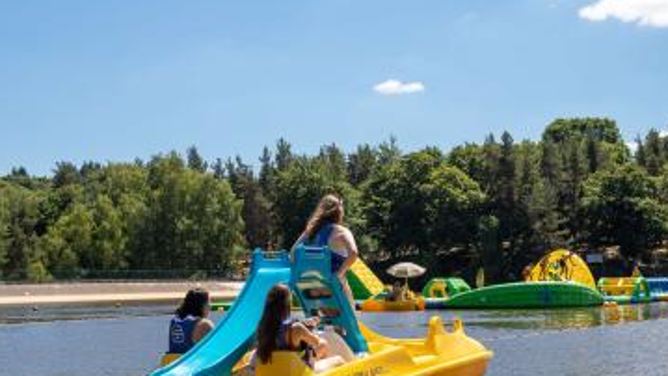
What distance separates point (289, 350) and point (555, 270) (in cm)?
5291

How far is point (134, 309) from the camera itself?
246ft

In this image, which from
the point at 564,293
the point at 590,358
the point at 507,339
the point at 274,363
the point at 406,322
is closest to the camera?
the point at 274,363

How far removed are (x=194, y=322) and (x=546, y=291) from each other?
45.5 metres

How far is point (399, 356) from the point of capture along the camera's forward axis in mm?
17264

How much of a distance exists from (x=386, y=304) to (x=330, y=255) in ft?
156

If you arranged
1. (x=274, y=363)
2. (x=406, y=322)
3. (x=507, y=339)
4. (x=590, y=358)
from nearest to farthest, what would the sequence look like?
(x=274, y=363)
(x=590, y=358)
(x=507, y=339)
(x=406, y=322)

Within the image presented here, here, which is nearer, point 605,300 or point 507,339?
point 507,339

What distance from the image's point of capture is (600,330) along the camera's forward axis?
3862cm

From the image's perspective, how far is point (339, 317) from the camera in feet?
59.0

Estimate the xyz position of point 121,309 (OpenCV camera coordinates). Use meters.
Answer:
(-15.21, 8.74, 75.73)

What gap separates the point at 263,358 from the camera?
50.5 ft

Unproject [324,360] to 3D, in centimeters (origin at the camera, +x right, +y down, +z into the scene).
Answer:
(-14, 265, 1628)

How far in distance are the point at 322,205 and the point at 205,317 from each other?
2.74 metres

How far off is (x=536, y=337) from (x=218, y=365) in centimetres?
2128

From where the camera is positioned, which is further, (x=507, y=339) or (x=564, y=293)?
(x=564, y=293)

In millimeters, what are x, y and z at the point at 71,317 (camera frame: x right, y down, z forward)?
(-15358, 7572, 61763)

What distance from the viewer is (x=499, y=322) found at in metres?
45.7

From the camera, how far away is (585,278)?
218 feet

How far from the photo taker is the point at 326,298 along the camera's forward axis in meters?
17.9

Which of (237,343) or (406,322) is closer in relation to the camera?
(237,343)

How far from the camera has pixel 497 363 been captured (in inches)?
1023

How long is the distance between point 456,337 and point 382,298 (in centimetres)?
4651
